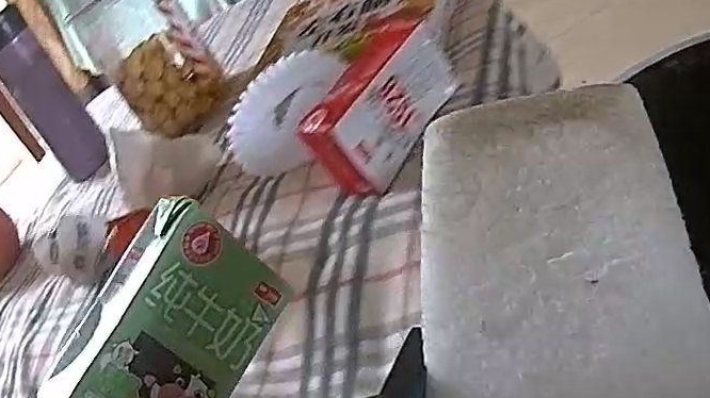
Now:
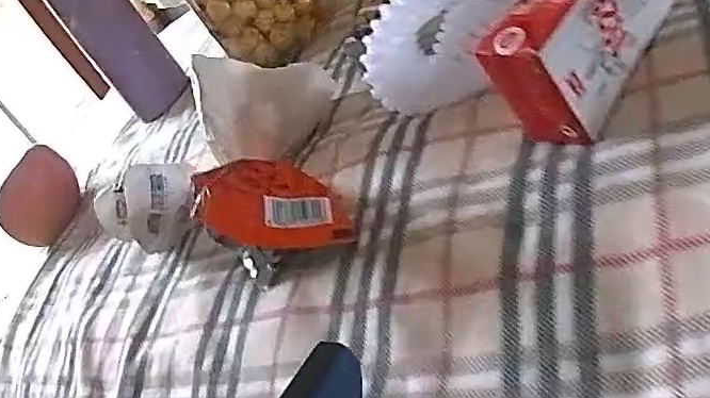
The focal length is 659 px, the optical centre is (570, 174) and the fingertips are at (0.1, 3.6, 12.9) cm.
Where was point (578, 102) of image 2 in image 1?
[367, 165]
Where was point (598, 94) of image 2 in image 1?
[386, 158]
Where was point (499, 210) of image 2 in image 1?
[313, 244]
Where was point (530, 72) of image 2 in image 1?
[327, 145]
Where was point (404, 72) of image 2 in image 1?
[258, 145]
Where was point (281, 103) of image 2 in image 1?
[178, 169]
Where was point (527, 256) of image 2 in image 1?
[325, 276]
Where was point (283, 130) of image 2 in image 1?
[178, 189]
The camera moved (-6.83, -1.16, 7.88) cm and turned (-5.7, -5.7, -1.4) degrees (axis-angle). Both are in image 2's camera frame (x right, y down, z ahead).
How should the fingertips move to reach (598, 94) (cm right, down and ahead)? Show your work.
Same point in image 1: (386, 158)
Lens distortion: small
With the camera's turn undone = (386, 158) rotated by (5.7, 5.7, 1.4) degrees = (455, 89)
Shift in x = 455 - 598 = -143 px
Pixels from centre = 455 - 570 = -115 px
Depth = (focal length * move right - pixels from centre * move ahead) / shift = (659 * (-6.83) - (-115) * 7.88) / (-143) = (-4500.97 - (-906.2)) / (-143) = -3594.77 / (-143) = 25.1 cm
Right of the camera = (x - centre x) * depth / focal length = (598 - 570) * 25.1 / 659 = 1.1 cm
Down from the camera = (y - centre y) * depth / focal length = (94 - 174) * 25.1 / 659 = -3.0 cm
Offset = (right, down, depth) - fingertips = (1.1, -3.0, 25.1) - (0.1, 3.6, 12.9) = (1.0, -6.6, 12.2) cm
Would the fingertips close on that exact spot? no
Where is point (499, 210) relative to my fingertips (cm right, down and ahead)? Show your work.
Same point in image 1: (313, 244)
Lens distortion: too large to triangulate
Depth by eye ~ 23.3 cm
Right of the camera = (x - centre x) * depth / focal length = (499 - 570) * 23.3 / 659 = -2.5 cm
Down from the camera = (y - centre y) * depth / focal length = (210 - 174) * 23.3 / 659 = 1.3 cm
Offset = (right, down, depth) - fingertips = (-2.5, 1.3, 23.3) - (0.1, 3.6, 12.9) = (-2.6, -2.3, 10.4) cm
Would the fingertips close on that exact spot? no
